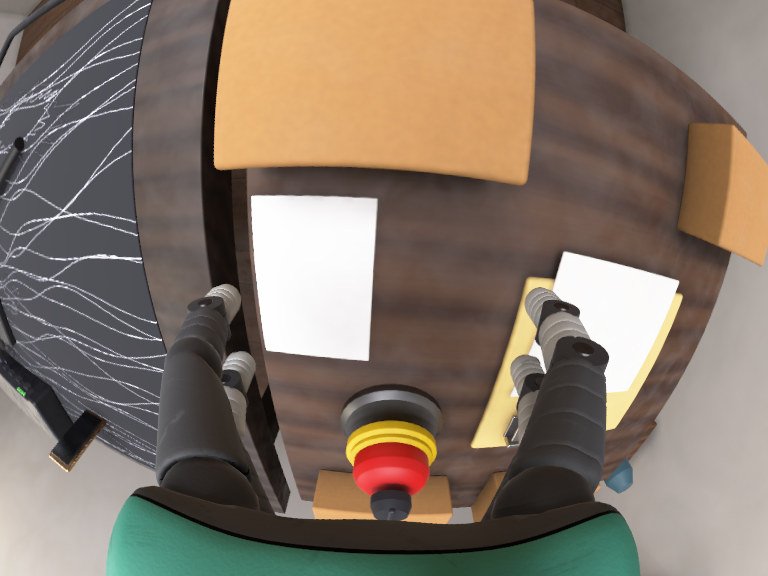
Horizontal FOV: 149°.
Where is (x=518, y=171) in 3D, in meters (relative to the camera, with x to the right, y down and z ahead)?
(0.064, -0.056, 0.124)

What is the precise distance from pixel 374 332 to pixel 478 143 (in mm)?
158

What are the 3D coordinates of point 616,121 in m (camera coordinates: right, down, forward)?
(0.182, -0.131, 0.154)

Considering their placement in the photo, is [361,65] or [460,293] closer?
[361,65]

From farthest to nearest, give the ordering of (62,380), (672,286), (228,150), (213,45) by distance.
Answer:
(62,380) > (672,286) > (213,45) > (228,150)

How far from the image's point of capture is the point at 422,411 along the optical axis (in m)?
0.245

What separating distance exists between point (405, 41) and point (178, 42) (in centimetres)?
19.6

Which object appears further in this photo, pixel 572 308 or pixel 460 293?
pixel 460 293

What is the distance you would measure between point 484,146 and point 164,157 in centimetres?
23.2

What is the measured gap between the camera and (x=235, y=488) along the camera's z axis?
0.120ft

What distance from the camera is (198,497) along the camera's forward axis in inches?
1.22

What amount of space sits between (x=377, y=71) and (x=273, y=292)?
0.554 ft

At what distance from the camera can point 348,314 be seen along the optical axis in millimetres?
221

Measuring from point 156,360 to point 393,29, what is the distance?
35.8 centimetres

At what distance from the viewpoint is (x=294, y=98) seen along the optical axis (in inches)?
4.43

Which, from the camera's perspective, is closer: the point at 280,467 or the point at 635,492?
the point at 280,467

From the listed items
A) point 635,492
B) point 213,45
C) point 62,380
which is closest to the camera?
point 213,45

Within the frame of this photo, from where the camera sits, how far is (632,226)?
0.186m

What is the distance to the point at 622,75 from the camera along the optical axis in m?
0.136

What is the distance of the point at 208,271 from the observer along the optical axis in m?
0.212

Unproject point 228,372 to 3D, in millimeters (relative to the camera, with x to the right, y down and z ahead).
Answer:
(-72, 39, 120)

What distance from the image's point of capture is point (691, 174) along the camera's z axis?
0.493 feet

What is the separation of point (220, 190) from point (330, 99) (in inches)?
5.96
